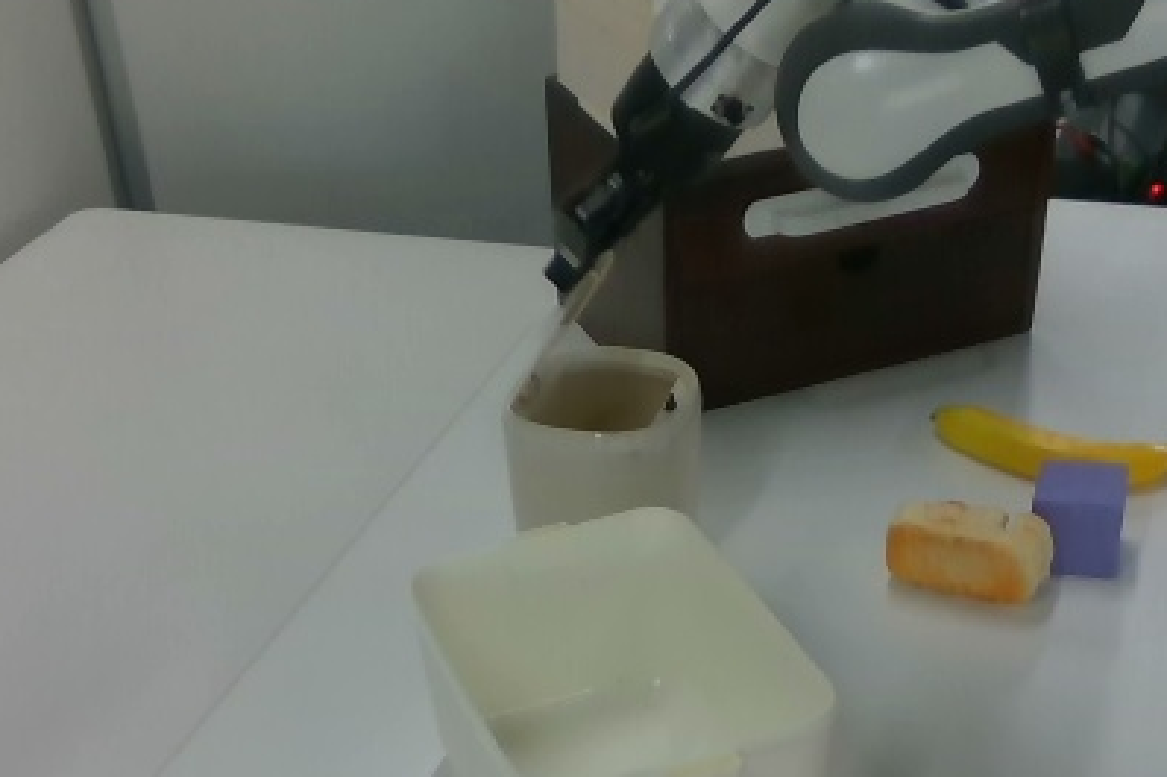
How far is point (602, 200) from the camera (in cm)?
110.6
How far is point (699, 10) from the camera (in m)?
1.019
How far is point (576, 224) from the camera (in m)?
1.113
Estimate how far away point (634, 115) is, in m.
1.081
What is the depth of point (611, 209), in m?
1.125
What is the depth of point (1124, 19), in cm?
86.1
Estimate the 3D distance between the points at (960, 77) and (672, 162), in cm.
23.0
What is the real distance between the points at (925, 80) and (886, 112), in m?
0.024
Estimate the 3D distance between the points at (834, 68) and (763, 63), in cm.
11.8
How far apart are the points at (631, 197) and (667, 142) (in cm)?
5.5
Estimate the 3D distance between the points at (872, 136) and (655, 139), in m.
0.193
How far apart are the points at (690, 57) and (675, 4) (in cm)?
3.6
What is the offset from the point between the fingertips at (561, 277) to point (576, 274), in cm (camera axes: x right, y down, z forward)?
1.0, 0.2, -1.7
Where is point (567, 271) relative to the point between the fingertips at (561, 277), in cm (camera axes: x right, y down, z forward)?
0.4, 0.1, -2.3
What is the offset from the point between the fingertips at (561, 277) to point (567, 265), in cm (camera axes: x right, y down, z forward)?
0.4, -0.2, -2.5
